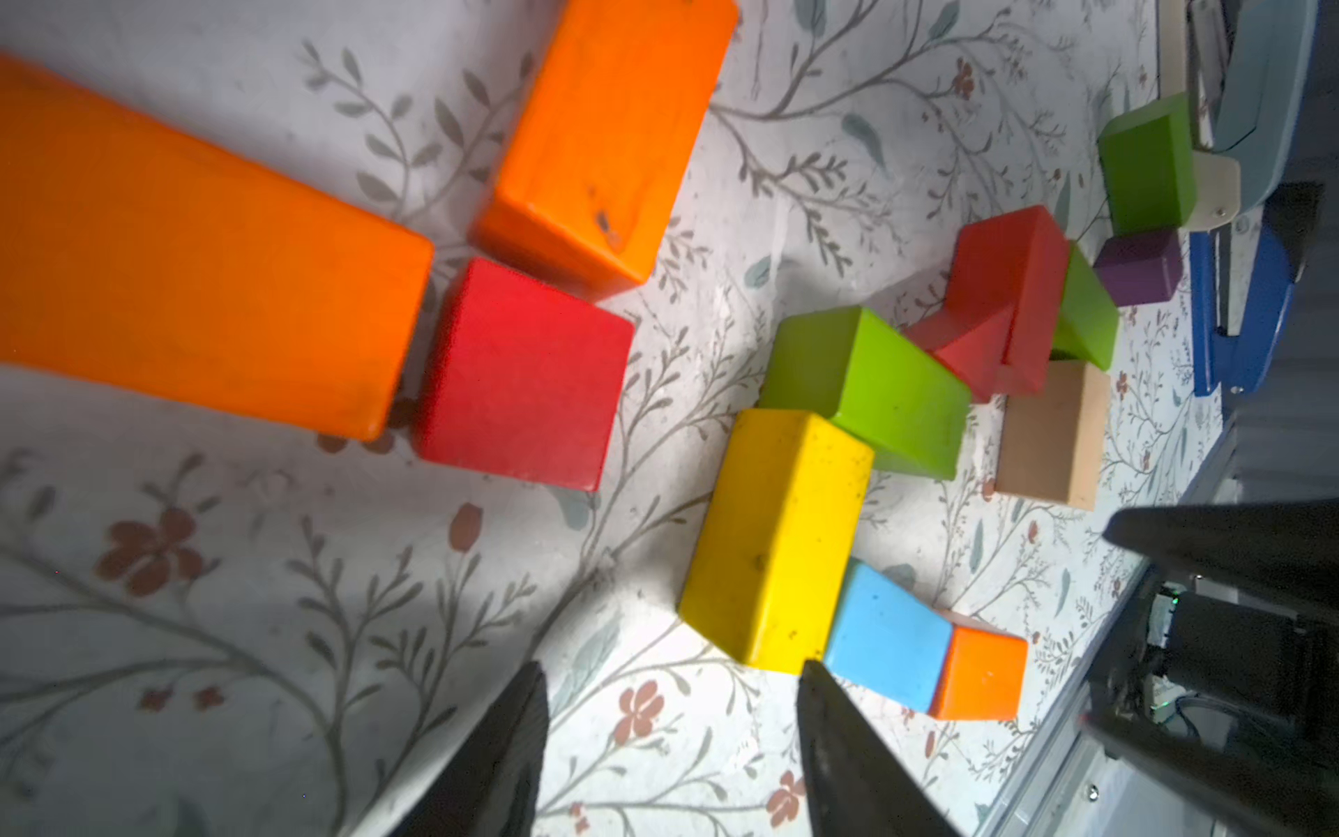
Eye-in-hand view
The camera sees the red cube located at x=523, y=379 at a depth of 8 cm.
Checking the purple block located at x=1141, y=268 against the green block located at x=848, y=370, the farther from the camera turns out to be the purple block.
The longest visible dimension of the green block located at x=848, y=370 is 7 cm.
